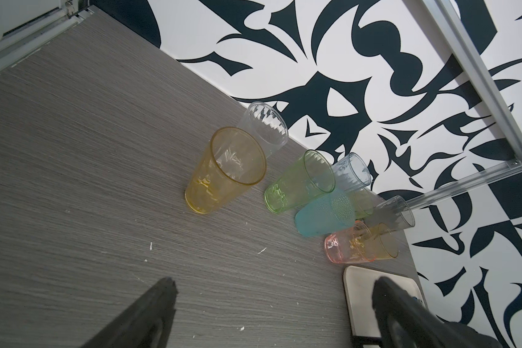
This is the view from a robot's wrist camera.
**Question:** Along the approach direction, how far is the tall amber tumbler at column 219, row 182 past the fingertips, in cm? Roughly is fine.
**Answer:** About 17 cm, forward only.

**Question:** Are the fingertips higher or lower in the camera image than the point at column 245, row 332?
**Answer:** In the camera image, the fingertips appear higher than the point at column 245, row 332.

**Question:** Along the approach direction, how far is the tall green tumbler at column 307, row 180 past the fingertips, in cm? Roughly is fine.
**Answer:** About 24 cm, forward only.

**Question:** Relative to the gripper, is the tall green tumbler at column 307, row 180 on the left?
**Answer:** no

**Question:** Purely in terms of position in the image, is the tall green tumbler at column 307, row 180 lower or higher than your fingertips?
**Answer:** In the image, the tall green tumbler at column 307, row 180 appears higher than the fingertips.

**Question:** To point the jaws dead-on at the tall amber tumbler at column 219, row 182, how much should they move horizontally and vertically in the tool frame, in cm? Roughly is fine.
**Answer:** It's 6 cm left and 4 cm down.

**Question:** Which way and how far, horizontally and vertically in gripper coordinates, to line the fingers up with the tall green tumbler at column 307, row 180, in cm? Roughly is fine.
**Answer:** The gripper should go 6 cm right and 8 cm down.

